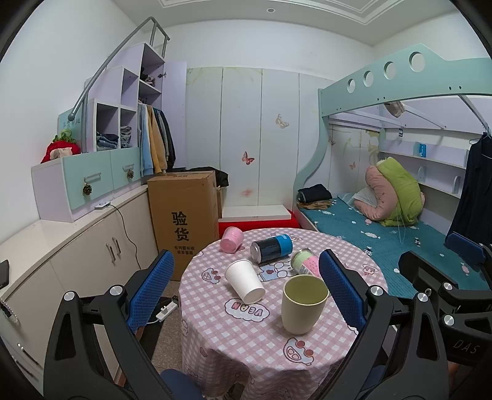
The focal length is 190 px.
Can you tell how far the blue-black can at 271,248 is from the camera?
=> The depth is 51.0 centimetres.
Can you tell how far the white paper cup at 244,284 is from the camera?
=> The depth is 37.0 centimetres.
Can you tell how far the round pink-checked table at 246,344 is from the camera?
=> The depth is 26.6 centimetres.
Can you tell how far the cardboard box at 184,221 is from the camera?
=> The depth is 123.6 centimetres.
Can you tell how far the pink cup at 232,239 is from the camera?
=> The depth is 57.1 centimetres.
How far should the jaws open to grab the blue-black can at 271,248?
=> Probably around 7.1 centimetres.
